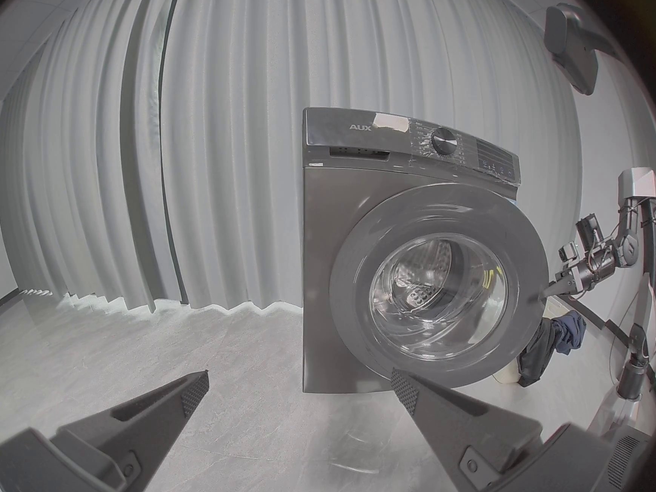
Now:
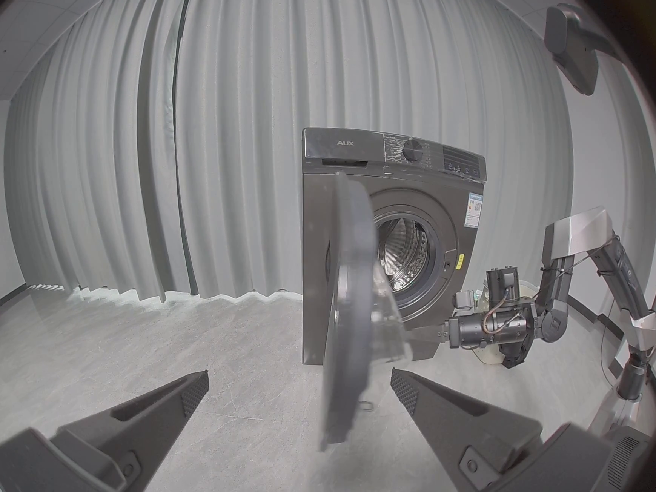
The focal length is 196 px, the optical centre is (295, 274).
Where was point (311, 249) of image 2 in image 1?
[314, 265]
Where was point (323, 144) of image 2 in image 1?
[331, 128]
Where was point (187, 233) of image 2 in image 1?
[174, 239]
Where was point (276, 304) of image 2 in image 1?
[272, 317]
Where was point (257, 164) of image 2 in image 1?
[251, 160]
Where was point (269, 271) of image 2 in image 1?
[264, 281]
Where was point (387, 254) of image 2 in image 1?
[401, 267]
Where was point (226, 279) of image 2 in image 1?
[218, 289]
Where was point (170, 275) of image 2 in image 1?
[160, 281]
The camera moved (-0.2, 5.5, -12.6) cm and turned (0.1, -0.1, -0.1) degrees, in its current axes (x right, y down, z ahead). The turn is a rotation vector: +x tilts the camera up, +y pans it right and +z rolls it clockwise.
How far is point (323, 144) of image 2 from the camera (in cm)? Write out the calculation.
Match in image 1: (331, 128)
Lens distortion: too large to triangulate
Depth by eye ≈ 44.7 cm
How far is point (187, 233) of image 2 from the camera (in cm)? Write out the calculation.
Match in image 1: (174, 239)
Lens distortion: too large to triangulate
Depth by eye ≈ 108.9 cm
